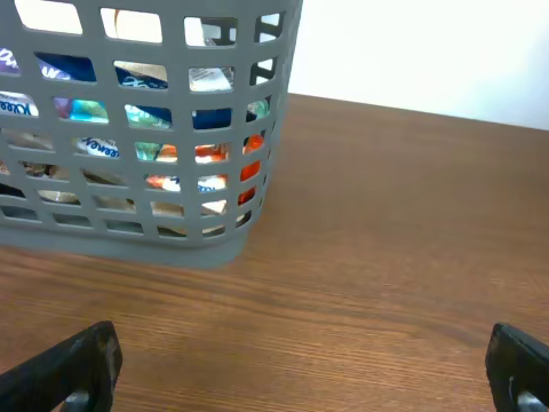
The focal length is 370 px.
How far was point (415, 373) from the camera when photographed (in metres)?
0.25

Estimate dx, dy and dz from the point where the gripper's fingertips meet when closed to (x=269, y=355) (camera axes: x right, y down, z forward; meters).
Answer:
(-0.011, 0.068, 0.160)

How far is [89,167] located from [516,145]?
1.821ft

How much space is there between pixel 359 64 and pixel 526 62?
0.25m

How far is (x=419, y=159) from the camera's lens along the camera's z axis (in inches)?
18.38

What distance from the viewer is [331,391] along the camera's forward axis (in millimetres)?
237

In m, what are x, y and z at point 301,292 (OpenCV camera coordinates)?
(0.022, 0.069, 0.297)

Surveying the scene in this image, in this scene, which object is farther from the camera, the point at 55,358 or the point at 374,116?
the point at 374,116

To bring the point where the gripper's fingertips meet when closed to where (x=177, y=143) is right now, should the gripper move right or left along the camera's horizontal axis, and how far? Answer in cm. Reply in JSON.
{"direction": "left", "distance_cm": 6.0}

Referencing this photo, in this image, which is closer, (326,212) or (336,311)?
(336,311)

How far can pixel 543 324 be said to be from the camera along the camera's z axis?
0.926 ft

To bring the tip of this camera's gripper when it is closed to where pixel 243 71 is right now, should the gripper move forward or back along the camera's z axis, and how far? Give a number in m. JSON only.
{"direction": "forward", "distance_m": 0.094}

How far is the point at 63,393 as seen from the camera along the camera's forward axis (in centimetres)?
7.7

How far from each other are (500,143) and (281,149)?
1.087 feet

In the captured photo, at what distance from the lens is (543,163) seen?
486mm

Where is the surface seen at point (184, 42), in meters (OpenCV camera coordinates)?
(-0.040, -0.074, 0.171)

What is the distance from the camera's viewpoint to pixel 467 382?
24.4cm

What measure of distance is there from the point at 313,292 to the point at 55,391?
0.778 ft

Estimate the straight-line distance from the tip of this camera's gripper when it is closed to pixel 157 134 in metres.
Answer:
0.15

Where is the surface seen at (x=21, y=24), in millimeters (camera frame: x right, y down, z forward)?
(-111, -80, 171)

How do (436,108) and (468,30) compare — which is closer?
(468,30)

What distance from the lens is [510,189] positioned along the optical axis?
0.43m

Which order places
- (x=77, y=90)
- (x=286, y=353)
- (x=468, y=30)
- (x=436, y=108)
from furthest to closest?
(x=436, y=108)
(x=468, y=30)
(x=286, y=353)
(x=77, y=90)

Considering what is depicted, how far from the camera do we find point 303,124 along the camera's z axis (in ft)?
1.70

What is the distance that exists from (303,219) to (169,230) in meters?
0.14

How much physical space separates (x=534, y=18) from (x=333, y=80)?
0.954 feet

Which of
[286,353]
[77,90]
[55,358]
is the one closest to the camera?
[55,358]
